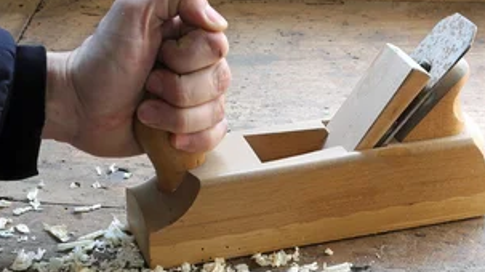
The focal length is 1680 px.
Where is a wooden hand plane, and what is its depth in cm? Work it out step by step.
Position in the image: (325, 168)
Edges: (133, 232), (469, 120)
Size in pixels = √((469 − 133)² + (232 − 120)²) = 354 px
Actual size ≈ 22.5 cm
Distance from the camera = focal length × actual size / size in pixels = 1680 × 22.5 / 354 = 106.8 cm
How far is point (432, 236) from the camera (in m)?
1.098
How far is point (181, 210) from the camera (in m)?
1.048
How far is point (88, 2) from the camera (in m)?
1.465
